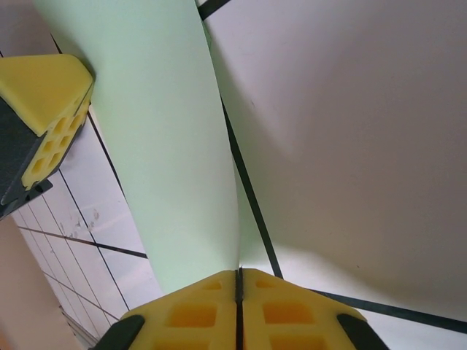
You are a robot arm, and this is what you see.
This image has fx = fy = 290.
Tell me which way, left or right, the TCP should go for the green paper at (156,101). Left.
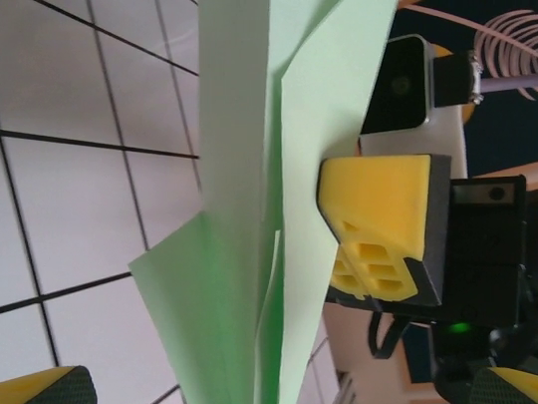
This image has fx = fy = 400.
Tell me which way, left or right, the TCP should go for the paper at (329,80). Right.
